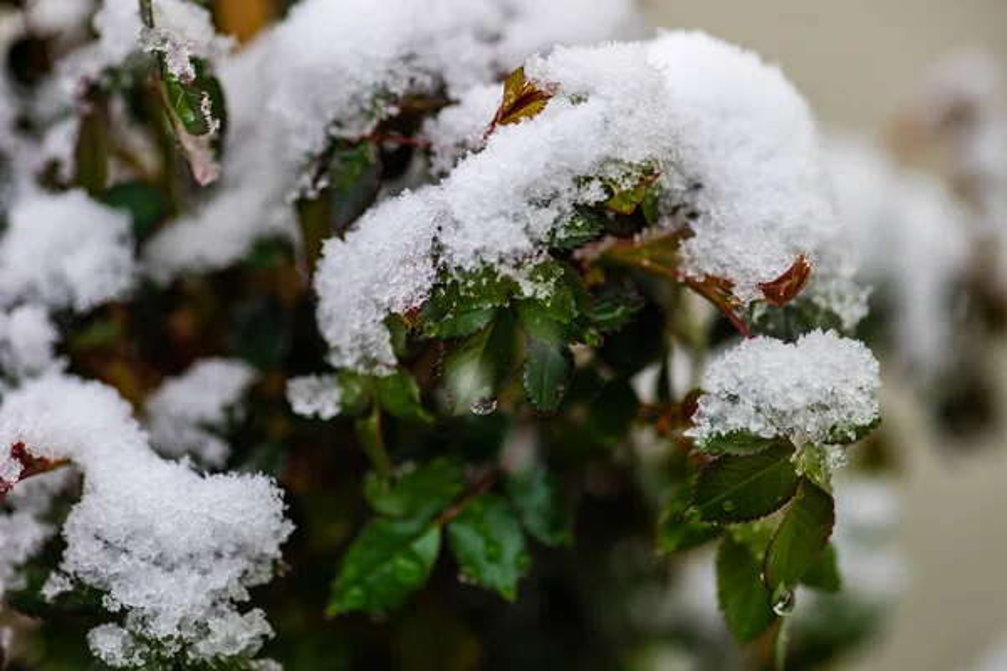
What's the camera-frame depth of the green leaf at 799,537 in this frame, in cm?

42.7

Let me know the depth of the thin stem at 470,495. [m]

0.526

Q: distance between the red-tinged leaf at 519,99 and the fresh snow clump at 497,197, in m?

0.028

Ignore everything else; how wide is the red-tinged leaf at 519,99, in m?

0.012

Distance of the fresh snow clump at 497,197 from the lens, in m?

0.425

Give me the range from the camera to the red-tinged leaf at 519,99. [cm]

42.5

